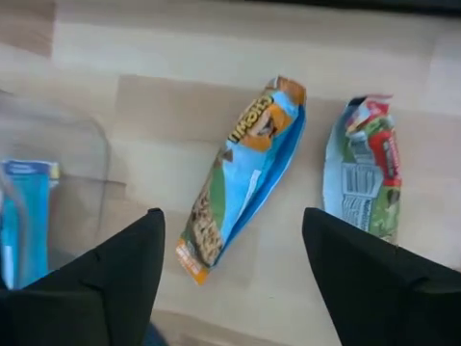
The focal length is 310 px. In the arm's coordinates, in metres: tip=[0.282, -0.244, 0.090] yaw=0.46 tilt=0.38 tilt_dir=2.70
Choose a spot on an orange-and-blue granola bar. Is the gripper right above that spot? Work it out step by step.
Orange-and-blue granola bar: pixel (243, 173)
Where the gripper would land: (262, 193)
Gap right in the image ≈ -0.009 m
Gap up in the image ≈ 0.012 m
Image right, in the arm's axes = (cos(yaw), sin(yaw)) = (cos(0.46), sin(0.46)) = (0.896, 0.444)
Image up, in the arm's axes = (-sin(yaw), cos(yaw)) = (-0.444, 0.896)
Move = gap right × image right + gap up × image up = -0.009 × (0.896, 0.444) + 0.012 × (-0.444, 0.896) = (-0.013, 0.007) m
Goal = tip + move = (0.282, -0.244) + (-0.013, 0.007) = (0.269, -0.237) m
Length of the move = √((-0.013)² + 0.007²) = 0.015 m
Lined up (within 0.02 m)? 0.015 < 0.02, so yes
